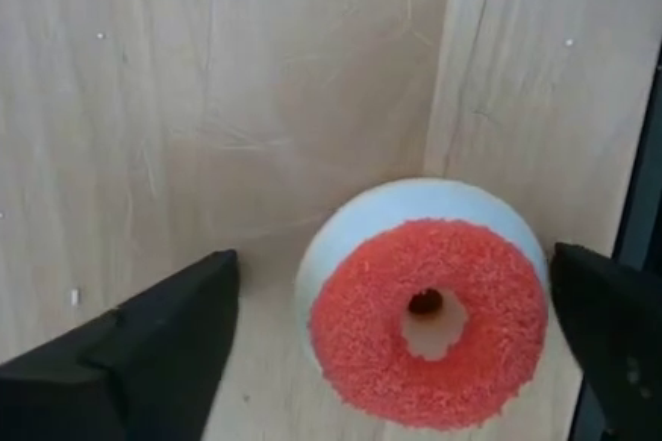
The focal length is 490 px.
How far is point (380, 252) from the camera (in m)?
0.09
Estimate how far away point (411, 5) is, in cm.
9.4
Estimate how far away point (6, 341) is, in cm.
11.3
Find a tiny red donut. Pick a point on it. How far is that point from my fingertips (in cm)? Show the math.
Where the fingertips would meet: at (391, 258), depth ~ 11.0 cm
Tiny red donut: at (441, 394), depth ~ 9.2 cm
Forward = object depth - fingertip depth = 9.2 - 11.0 = -1.8 cm
Right of the fingertips ~ 0.8 cm
Down from the fingertips ~ 2.3 cm
Distance = sqrt(forward**2 + right**2 + down**2) = sqrt((-1.8)**2 + 0.8**2 + 2.3**2) = 3.0 cm
